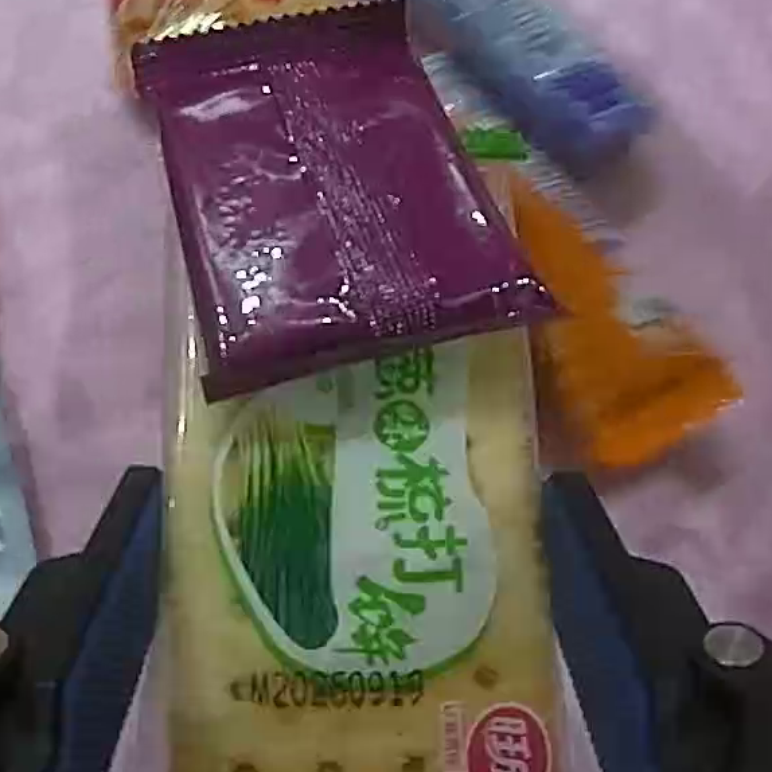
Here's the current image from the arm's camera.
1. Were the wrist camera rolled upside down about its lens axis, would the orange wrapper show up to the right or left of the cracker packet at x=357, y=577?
left
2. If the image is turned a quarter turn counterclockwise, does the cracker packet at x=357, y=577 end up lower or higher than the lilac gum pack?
lower
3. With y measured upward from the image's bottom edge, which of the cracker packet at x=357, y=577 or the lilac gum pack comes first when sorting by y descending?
the lilac gum pack
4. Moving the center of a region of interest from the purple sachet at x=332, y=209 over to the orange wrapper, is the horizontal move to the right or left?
right
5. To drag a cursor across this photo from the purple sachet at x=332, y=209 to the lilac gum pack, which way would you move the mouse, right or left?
right
